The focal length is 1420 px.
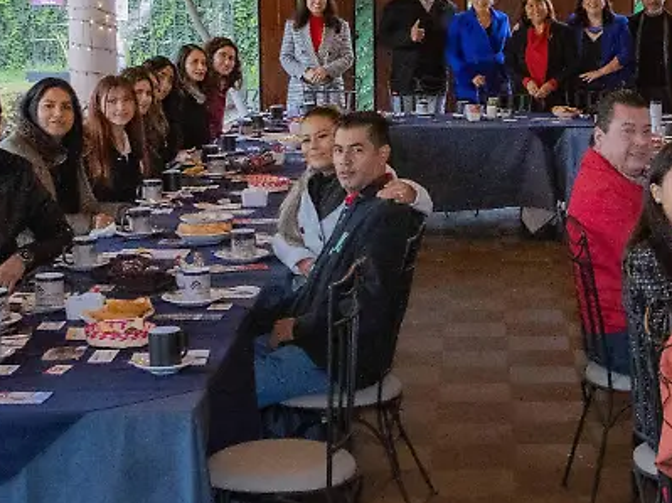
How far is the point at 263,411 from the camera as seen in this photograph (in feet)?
15.6

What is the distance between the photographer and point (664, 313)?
364 cm

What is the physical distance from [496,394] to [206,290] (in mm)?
2026

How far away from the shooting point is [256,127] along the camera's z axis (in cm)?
979

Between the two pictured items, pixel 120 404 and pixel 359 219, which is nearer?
pixel 120 404

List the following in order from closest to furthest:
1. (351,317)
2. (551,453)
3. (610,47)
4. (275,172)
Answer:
(351,317) < (551,453) < (275,172) < (610,47)

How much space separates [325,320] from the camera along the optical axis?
4.35m

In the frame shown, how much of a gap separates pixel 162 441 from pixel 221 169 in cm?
439

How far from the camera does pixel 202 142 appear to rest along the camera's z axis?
8972mm

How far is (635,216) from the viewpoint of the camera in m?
4.72

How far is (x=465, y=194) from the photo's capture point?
946 cm

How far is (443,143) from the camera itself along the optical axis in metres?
9.39

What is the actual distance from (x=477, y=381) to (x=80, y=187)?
6.29 ft

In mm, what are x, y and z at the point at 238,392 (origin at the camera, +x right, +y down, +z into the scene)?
(-280, 418, 4342)

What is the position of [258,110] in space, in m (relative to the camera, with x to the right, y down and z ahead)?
(-0.61, -1.14, 11.65)

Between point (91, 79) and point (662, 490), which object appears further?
point (91, 79)

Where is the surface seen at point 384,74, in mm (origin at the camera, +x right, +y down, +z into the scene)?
(473, -1700, 13676)

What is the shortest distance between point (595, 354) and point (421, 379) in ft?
5.31

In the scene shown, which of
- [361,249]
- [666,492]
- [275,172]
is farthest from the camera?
[275,172]

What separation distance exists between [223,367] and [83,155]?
9.91ft

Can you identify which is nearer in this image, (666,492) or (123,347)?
(666,492)

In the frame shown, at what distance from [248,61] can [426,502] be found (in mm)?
10211

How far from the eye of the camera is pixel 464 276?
844 centimetres
